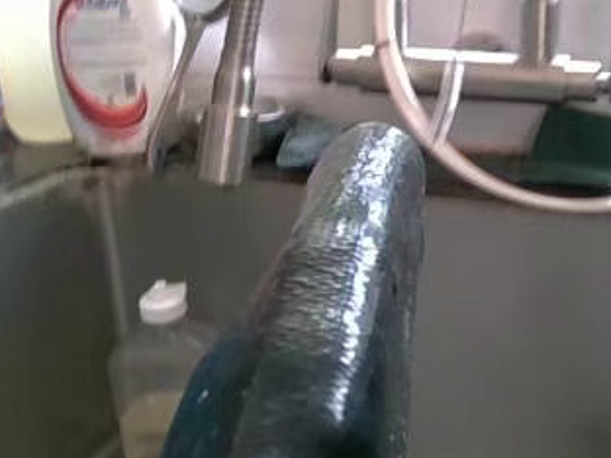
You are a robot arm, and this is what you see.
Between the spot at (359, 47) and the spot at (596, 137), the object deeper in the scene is the spot at (359, 47).
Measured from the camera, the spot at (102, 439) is six hundred forty-two millimetres away.
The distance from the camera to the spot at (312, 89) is five hundred sixty-eight millimetres.
